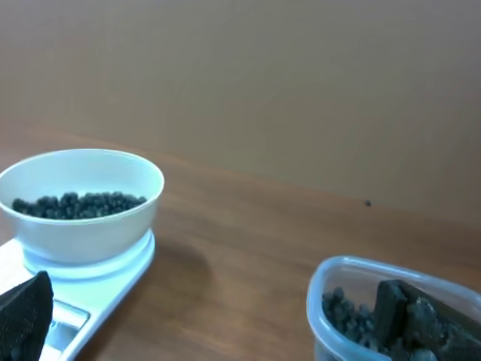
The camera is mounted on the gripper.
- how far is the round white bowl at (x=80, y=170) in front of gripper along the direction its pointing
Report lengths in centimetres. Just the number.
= 31.7
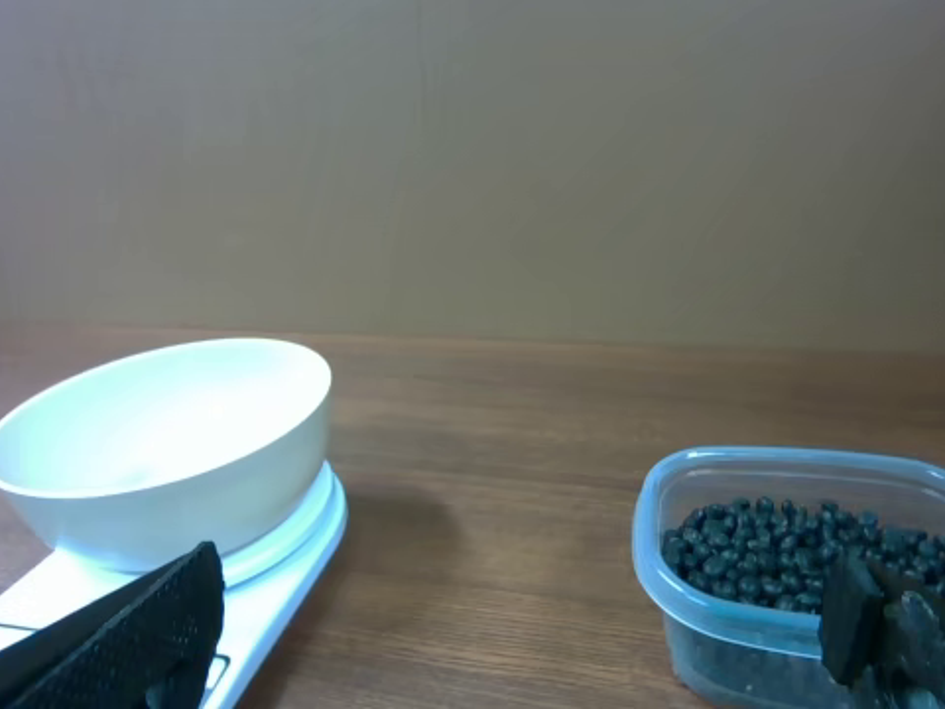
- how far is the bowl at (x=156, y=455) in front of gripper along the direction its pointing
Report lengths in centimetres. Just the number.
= 25.7
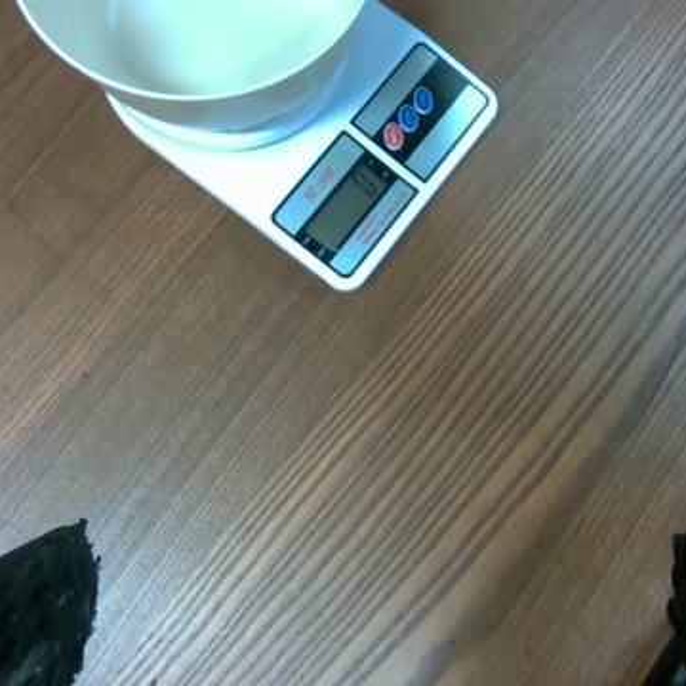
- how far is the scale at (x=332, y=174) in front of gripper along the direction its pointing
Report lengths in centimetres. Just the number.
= 28.1
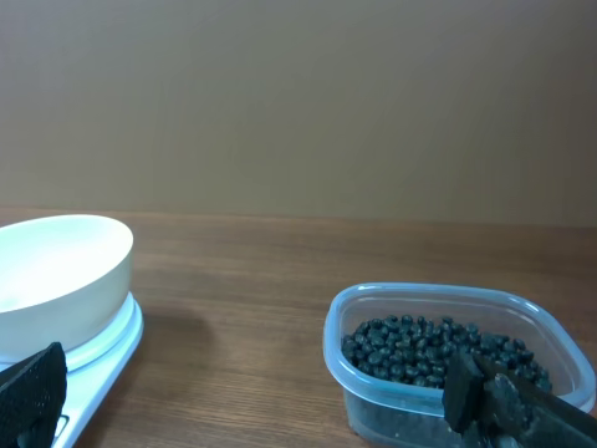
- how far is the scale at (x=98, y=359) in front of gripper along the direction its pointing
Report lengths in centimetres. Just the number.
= 18.4
